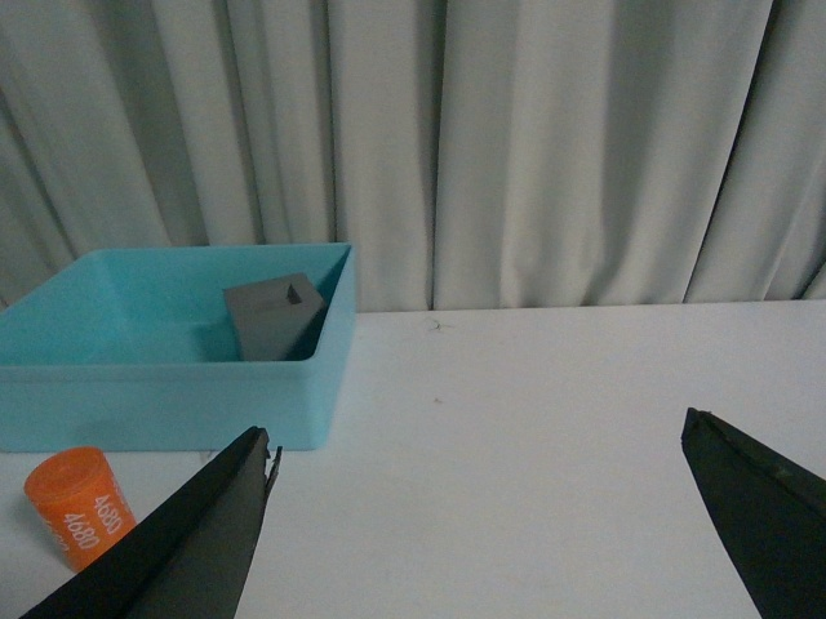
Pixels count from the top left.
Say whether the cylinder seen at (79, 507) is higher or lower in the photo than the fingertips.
lower

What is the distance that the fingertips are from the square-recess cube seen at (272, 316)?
414mm

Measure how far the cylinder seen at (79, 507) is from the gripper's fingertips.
330mm

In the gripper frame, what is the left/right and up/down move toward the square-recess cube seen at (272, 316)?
left: 143mm / down: 176mm

